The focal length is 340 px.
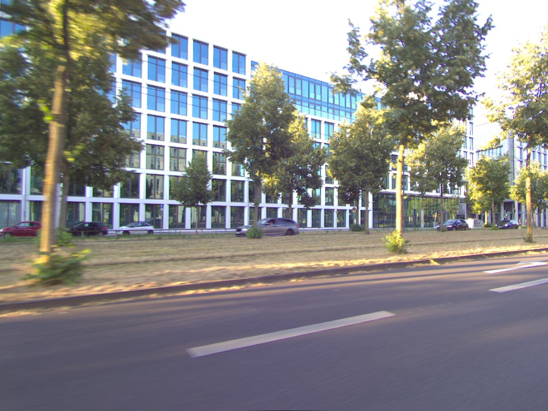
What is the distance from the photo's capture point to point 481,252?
1177 centimetres

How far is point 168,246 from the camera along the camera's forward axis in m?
14.6

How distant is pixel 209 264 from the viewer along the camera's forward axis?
8580 mm

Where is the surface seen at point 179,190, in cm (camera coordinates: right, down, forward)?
(-830, -126, 3010)

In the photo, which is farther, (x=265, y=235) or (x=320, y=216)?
(x=320, y=216)

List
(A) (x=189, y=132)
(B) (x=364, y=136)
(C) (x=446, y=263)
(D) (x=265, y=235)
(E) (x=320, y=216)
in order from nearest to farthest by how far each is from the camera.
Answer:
(C) (x=446, y=263) → (D) (x=265, y=235) → (B) (x=364, y=136) → (A) (x=189, y=132) → (E) (x=320, y=216)

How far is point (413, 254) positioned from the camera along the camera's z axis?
10418mm

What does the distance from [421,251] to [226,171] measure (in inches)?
1439

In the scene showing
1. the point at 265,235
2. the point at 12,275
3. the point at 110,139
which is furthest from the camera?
the point at 265,235

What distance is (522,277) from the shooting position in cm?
773

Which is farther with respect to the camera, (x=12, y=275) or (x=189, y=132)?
(x=189, y=132)

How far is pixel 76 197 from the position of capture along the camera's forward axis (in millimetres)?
36594

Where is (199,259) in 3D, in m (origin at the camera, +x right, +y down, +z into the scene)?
(-2.26, 1.60, 10.39)

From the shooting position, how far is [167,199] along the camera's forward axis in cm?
4139

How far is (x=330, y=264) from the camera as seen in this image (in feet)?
28.0

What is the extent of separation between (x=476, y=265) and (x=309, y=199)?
27.3 meters

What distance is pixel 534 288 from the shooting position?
6439 mm

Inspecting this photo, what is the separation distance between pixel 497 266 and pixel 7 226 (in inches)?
1403

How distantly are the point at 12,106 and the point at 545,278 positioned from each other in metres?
18.7

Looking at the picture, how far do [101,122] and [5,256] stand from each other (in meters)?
7.17

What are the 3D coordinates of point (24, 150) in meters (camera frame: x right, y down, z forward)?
(-11.81, -2.49, 16.45)

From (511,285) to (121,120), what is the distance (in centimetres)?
1646

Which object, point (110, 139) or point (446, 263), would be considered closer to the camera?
point (446, 263)
